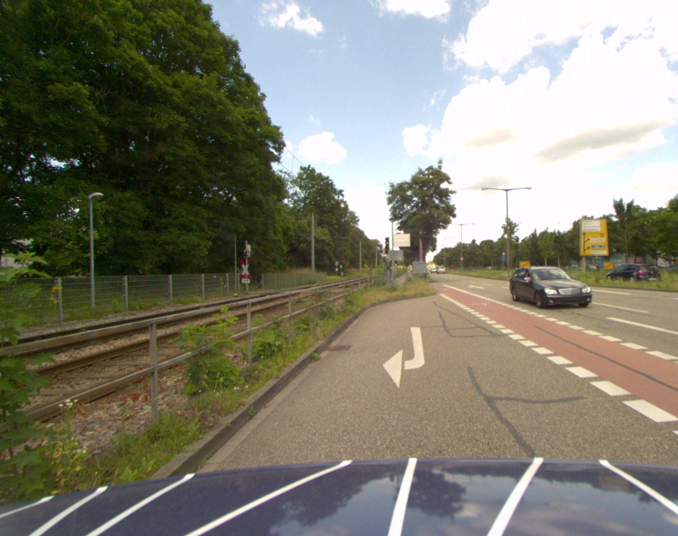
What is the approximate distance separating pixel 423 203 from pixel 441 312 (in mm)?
27045

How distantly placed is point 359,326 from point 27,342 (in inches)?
318

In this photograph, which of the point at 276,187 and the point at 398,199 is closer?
the point at 276,187

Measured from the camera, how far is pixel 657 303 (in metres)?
11.6

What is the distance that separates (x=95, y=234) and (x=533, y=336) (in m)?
18.4

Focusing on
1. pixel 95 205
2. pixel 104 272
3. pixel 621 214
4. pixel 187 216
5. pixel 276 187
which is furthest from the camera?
pixel 621 214

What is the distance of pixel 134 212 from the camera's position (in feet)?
67.4

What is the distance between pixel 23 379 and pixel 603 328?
990cm

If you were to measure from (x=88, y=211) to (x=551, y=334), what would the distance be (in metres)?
17.7

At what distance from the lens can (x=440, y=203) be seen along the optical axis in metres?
39.1

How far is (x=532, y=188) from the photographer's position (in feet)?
124

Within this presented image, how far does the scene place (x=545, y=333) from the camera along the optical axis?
26.1 ft

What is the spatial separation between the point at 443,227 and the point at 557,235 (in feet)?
93.8

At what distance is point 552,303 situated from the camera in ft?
37.5

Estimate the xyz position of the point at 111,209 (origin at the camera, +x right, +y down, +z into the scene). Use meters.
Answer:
(-10.10, -2.71, 19.83)

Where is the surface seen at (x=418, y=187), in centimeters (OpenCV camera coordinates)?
(895, -875, 3946)

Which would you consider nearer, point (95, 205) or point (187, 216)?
point (95, 205)

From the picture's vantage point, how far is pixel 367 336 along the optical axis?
9.48m

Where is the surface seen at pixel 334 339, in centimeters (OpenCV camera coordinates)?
(1, 163, 875)

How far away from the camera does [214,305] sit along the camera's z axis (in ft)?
62.2

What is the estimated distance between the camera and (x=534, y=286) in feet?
40.6

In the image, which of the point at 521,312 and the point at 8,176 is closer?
the point at 521,312

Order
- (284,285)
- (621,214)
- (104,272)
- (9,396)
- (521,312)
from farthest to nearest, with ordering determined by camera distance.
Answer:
(621,214) > (284,285) > (104,272) > (521,312) > (9,396)
